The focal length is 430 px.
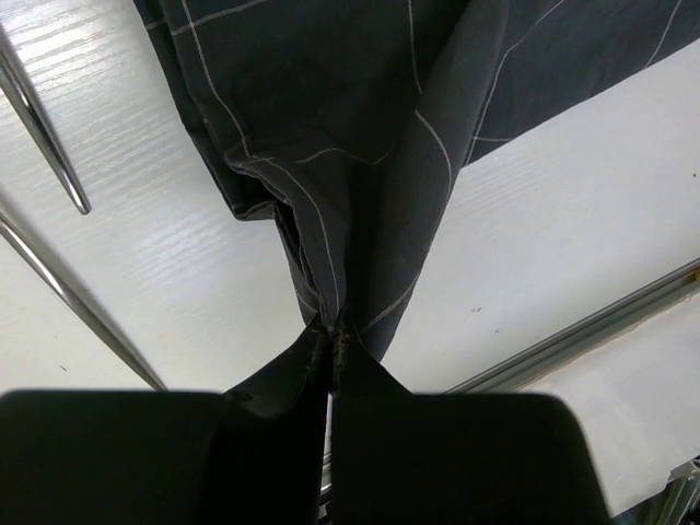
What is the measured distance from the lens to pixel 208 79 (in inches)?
7.14

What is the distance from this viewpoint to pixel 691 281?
1.383 feet

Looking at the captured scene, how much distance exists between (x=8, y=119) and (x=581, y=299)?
409 mm

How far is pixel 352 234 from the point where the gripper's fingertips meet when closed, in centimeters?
3.1

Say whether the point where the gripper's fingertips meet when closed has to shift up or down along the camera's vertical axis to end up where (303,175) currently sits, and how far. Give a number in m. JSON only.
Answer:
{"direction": "up", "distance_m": 0.052}

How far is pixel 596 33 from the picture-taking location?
224 millimetres

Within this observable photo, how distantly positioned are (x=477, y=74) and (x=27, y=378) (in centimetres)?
28.5

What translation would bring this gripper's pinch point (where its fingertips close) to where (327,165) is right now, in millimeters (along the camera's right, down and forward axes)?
(-3, -59, 33)

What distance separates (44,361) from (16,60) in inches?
6.26

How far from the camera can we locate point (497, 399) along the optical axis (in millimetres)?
34

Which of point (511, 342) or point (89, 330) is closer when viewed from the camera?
point (89, 330)

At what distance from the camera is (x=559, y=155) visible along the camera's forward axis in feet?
0.906

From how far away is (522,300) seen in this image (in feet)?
1.145

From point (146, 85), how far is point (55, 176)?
5.9cm

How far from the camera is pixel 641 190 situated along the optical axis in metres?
0.321

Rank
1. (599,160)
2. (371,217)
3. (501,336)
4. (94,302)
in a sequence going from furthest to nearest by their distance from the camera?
1. (501,336)
2. (599,160)
3. (94,302)
4. (371,217)

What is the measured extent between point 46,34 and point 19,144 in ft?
0.155

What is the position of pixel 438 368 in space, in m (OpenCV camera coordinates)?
(0.075, 0.086, 0.364)

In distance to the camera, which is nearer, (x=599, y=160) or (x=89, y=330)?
(x=89, y=330)

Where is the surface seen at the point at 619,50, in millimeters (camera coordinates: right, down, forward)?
(149, -119, 235)

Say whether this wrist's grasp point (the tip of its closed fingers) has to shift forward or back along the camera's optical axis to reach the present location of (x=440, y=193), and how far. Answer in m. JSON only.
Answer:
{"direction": "forward", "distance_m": 0.028}

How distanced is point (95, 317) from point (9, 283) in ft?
0.139

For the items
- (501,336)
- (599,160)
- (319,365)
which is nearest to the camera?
(319,365)

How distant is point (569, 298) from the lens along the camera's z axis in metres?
0.369

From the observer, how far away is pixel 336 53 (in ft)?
0.631

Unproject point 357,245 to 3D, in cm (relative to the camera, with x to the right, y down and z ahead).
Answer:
(0.3, -0.8, 15.8)
